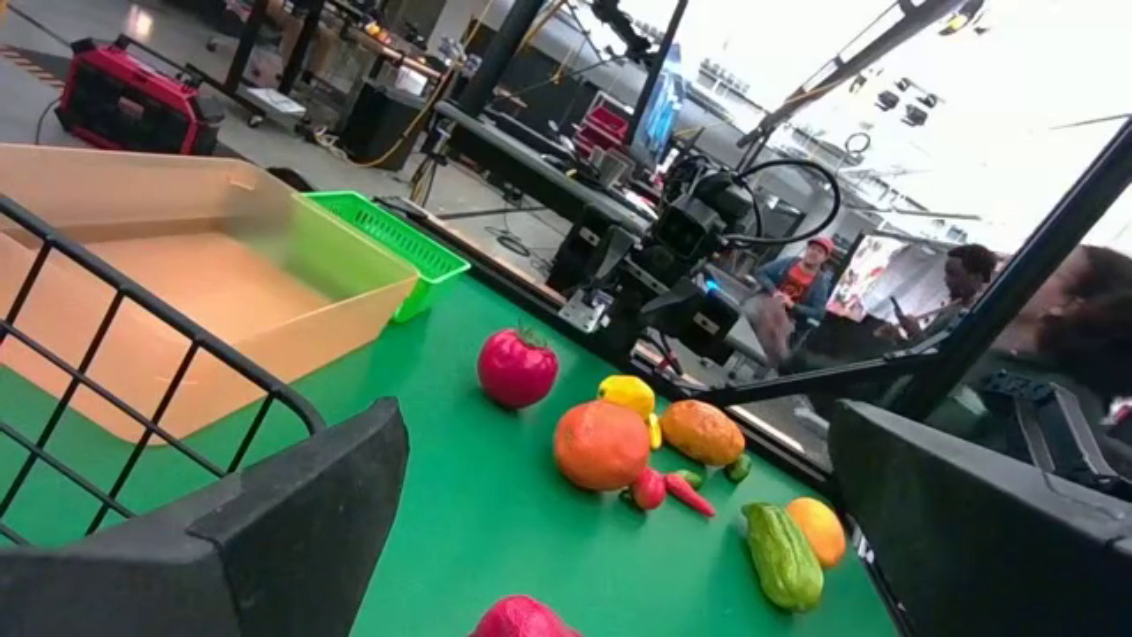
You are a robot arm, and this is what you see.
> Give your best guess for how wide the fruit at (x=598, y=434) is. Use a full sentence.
A grasp on the fruit at (x=598, y=434) requires a jaw opening of about 73 millimeters.
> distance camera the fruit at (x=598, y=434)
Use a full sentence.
The fruit at (x=598, y=434) sits 439 millimeters from the camera.
